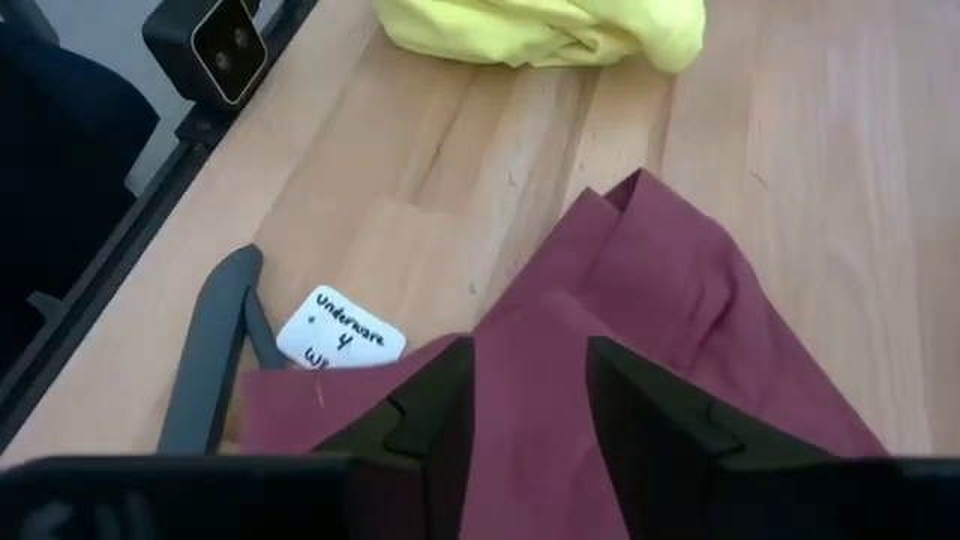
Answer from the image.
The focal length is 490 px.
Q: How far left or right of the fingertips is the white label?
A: Left by 3.0 inches.
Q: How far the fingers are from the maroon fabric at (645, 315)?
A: 5.0 inches.
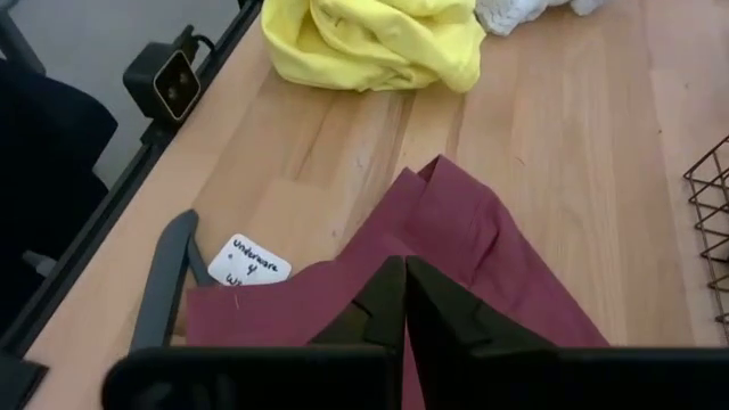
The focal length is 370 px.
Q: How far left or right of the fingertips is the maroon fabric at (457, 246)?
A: Right by 2.1 inches.
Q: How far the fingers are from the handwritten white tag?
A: 6.9 inches.
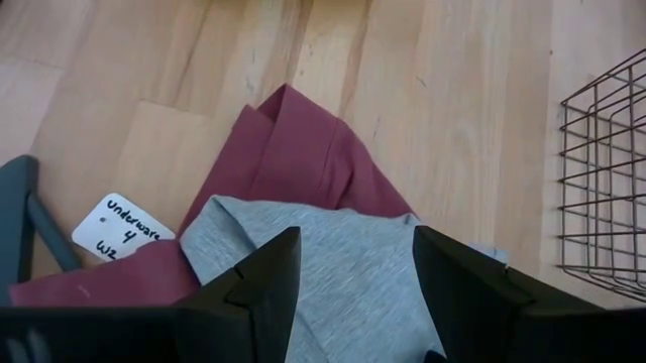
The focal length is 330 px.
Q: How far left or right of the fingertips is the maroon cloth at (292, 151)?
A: Left by 1.3 inches.
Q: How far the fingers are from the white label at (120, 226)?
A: 6.3 inches.
